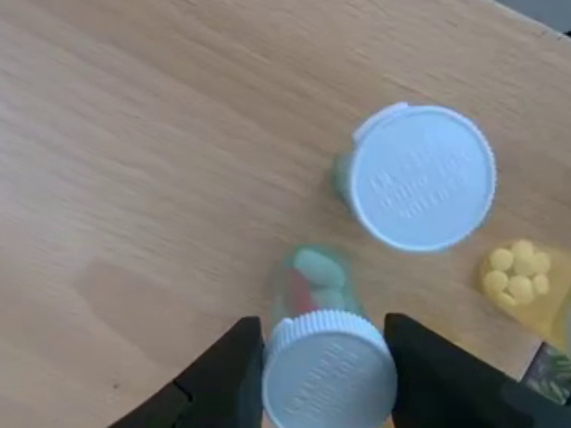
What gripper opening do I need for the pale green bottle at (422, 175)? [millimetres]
My estimate is 26 mm.
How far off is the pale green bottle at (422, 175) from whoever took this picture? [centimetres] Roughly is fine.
Estimated at 9 cm.
